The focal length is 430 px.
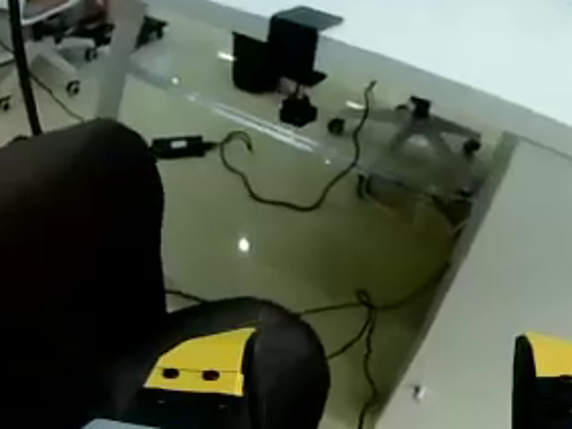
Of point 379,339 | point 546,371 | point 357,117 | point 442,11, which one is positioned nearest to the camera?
point 546,371

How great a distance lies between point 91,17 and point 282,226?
1.559 metres

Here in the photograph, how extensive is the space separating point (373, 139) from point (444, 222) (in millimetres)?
466

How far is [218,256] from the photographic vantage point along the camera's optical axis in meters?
1.145

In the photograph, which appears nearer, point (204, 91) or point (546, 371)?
point (546, 371)

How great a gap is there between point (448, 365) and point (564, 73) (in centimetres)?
38.6

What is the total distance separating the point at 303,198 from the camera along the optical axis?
1.330 m

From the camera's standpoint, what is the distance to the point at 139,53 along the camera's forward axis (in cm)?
199.4

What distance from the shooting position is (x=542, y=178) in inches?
11.67

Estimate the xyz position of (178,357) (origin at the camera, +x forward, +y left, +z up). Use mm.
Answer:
(101, 28, -36)

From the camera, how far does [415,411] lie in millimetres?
619

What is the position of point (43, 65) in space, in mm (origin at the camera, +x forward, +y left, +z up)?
(1810, 1280, 648)

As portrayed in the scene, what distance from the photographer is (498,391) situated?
1.588 ft

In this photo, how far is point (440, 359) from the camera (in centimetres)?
50.2

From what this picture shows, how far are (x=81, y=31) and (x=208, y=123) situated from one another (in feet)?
3.276

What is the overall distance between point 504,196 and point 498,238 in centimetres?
4.8

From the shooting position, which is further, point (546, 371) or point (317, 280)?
point (317, 280)

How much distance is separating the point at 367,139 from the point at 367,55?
1288 millimetres

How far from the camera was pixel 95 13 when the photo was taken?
1.877 metres

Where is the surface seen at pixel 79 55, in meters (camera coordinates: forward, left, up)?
(1.909, 1.116, 0.734)

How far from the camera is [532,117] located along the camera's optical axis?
0.894 feet

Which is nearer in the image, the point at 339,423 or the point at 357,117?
the point at 339,423

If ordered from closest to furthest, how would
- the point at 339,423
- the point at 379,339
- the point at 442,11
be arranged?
the point at 442,11, the point at 339,423, the point at 379,339
